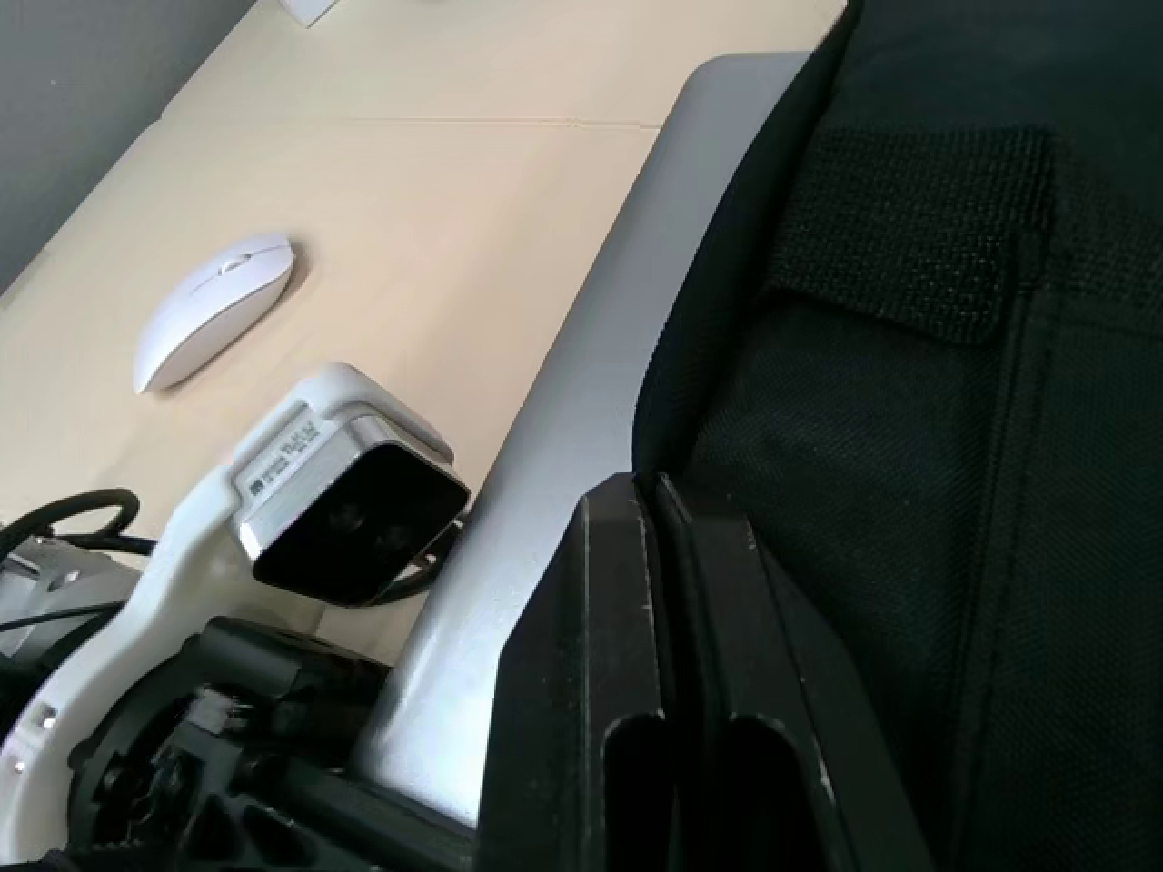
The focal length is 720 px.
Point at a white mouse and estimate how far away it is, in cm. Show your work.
Location: (215, 304)
Edges: (134, 377), (287, 240)
Size in the image = √((287 - 134)² + (377 - 240)²) = 205 px
True size ≈ 10.3 cm
Distance from the camera = focal length × true size / size in the image = 720 × 10.3 / 205 = 36.2 cm
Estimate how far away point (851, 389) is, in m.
0.104
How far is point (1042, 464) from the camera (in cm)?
8.5
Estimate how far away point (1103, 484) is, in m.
0.082
